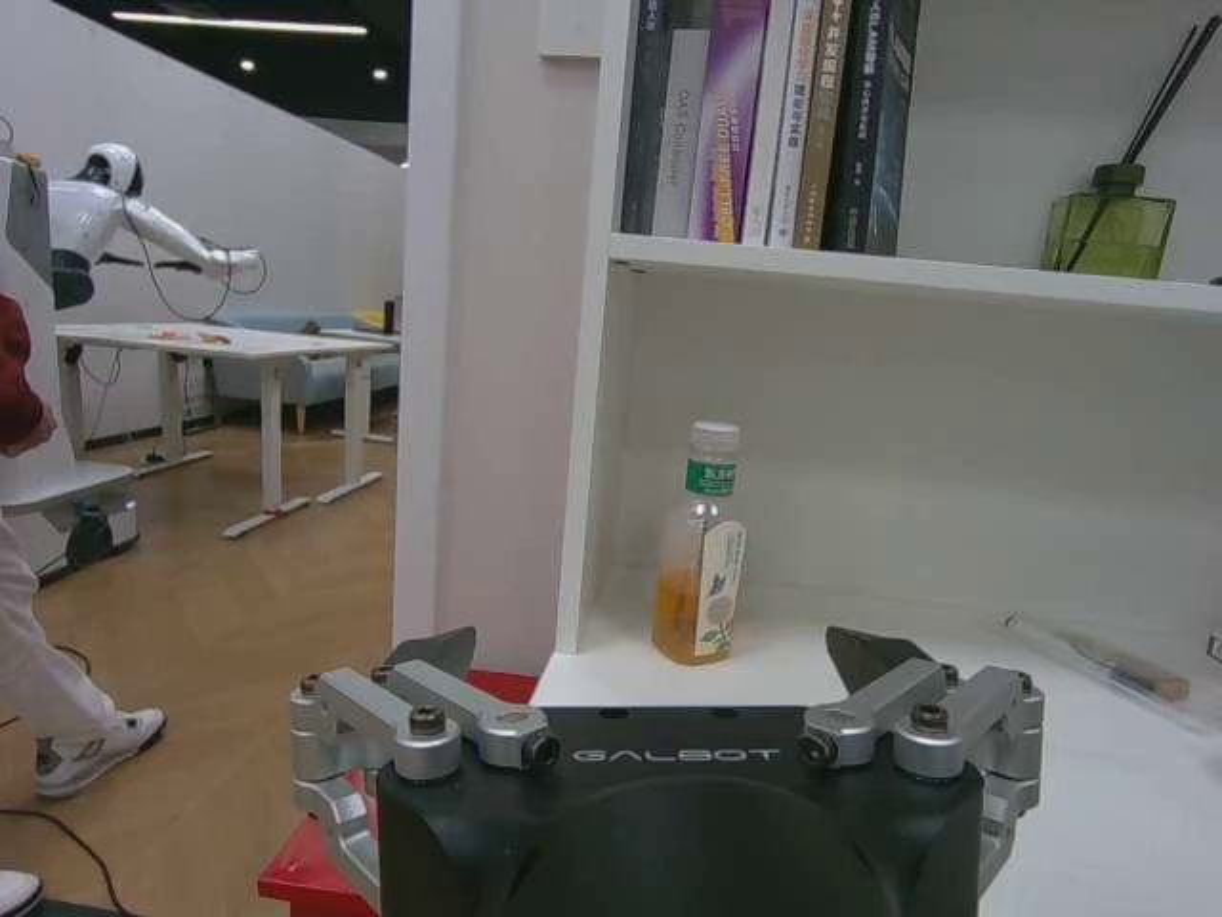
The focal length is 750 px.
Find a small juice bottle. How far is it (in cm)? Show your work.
Location: (701, 539)
Edges: (689, 664), (717, 423)
Apparent size = sqrt((717 - 689)^2 + (664 - 423)^2) = 243 px
True size: about 20.4 cm
Depth = focal length * true size / apparent size = 750 * 20.4 / 243 = 63.0 cm
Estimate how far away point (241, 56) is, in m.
5.60
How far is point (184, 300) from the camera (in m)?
4.42
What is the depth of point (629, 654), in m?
0.65
